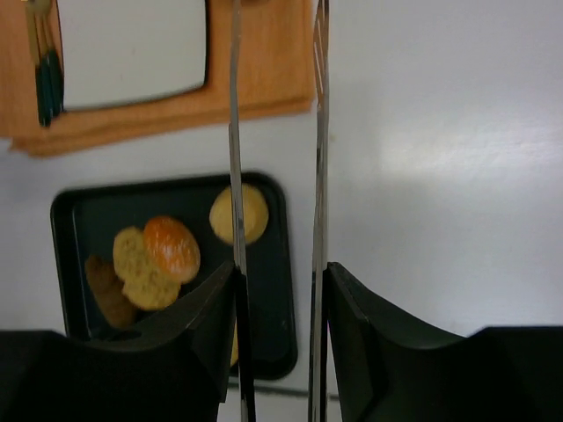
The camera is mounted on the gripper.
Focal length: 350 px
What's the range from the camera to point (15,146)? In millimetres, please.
~480 mm
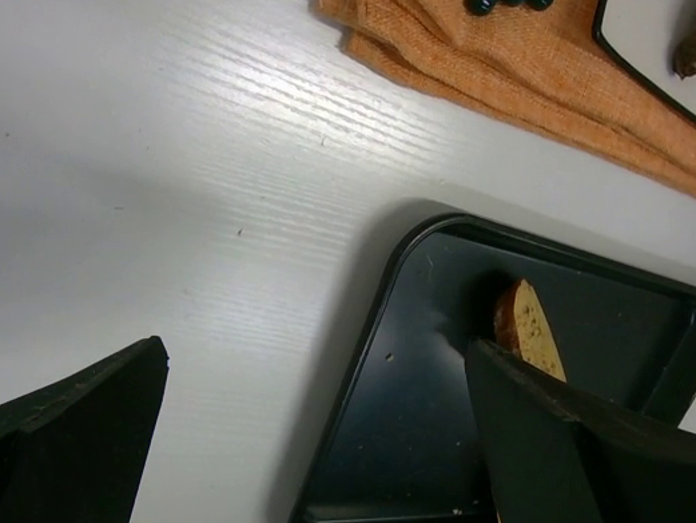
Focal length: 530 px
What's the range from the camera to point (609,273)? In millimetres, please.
~365 mm
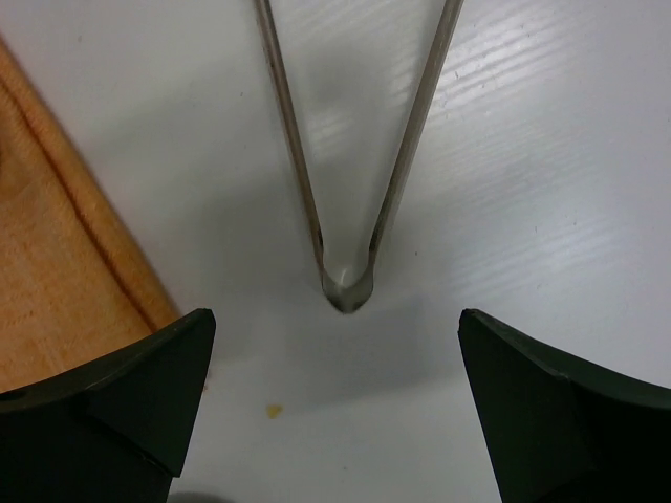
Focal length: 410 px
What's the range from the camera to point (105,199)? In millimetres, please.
~178 mm
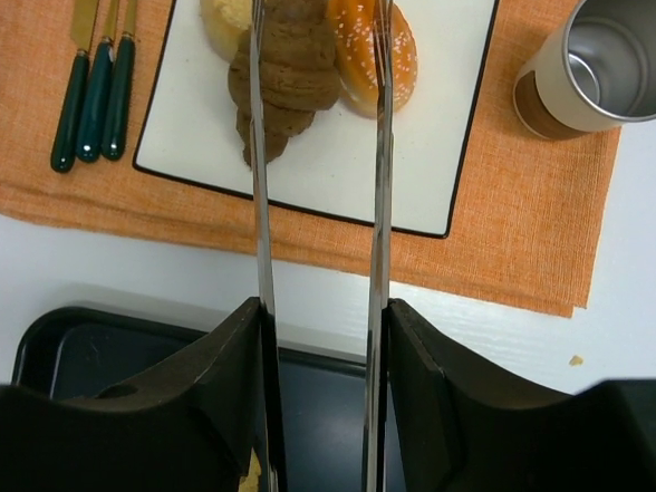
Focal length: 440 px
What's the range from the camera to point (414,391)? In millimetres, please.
~99 mm
